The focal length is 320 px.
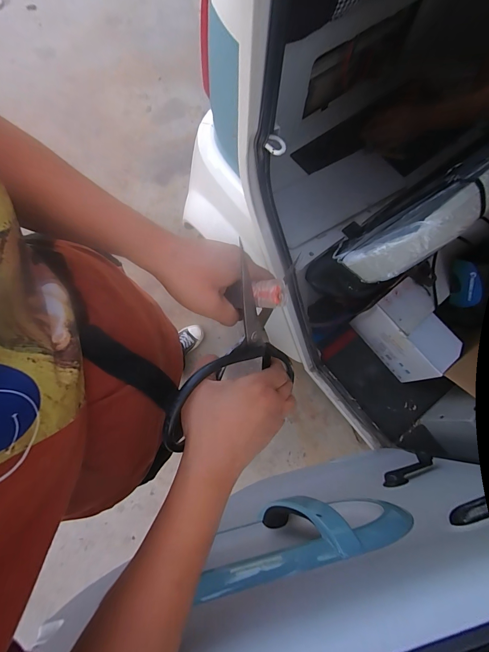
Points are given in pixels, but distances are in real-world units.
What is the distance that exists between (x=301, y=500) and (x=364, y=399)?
2.292 ft

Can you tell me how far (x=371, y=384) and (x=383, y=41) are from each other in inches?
41.57

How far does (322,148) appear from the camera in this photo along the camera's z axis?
1.006 meters

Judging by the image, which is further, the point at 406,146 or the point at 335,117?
the point at 335,117

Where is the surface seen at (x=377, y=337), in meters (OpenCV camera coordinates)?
(0.435, 0.037, 1.038)

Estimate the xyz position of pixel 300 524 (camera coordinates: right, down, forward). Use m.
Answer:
(0.093, 0.330, 0.530)

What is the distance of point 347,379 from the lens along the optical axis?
1117mm

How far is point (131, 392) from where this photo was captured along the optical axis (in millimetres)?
322

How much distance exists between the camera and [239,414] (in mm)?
277

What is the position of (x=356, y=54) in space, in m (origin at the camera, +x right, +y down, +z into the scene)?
(0.341, -0.825, 0.966)

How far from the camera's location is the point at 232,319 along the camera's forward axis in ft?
1.048

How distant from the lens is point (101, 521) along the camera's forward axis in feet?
4.148

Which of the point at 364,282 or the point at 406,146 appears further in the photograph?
the point at 406,146

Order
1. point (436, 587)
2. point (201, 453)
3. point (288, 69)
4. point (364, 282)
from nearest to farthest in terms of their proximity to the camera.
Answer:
point (201, 453), point (436, 587), point (364, 282), point (288, 69)

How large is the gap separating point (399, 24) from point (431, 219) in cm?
77.4

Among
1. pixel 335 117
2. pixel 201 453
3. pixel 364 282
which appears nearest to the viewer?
pixel 201 453

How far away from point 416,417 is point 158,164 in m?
1.748

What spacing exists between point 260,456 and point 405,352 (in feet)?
2.394

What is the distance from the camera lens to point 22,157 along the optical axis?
27.6cm

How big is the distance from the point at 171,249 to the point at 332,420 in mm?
1216

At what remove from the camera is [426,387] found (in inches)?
41.55

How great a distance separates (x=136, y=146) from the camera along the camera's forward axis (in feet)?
5.930

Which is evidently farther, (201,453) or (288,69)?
(288,69)
